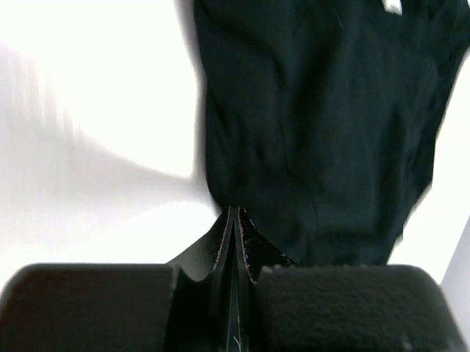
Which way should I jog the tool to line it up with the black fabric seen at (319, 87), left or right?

Right

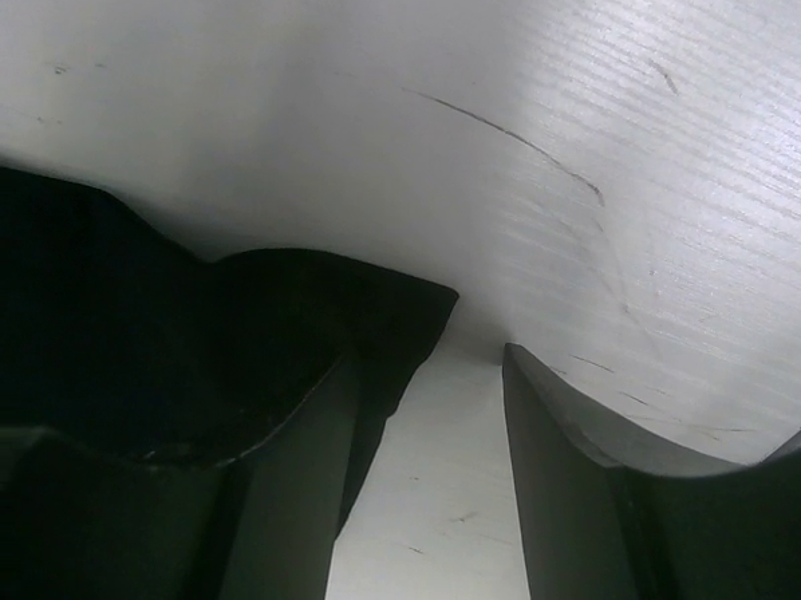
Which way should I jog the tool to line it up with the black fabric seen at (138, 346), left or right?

Left

